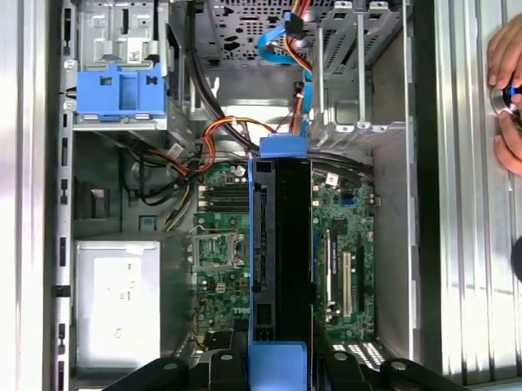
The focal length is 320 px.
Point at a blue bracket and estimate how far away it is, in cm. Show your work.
Pixel: (112, 94)
Edges: (76, 93), (164, 91)
Size in the image = √((164 − 76)² + (93 − 91)²) = 88 px
Real size ≈ 8.1 cm
Distance from the camera = focal length × real size ÷ size in the image = 320 × 8.1 ÷ 88 = 29.5 cm
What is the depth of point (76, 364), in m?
0.296
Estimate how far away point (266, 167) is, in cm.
12.5
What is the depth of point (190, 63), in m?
0.333
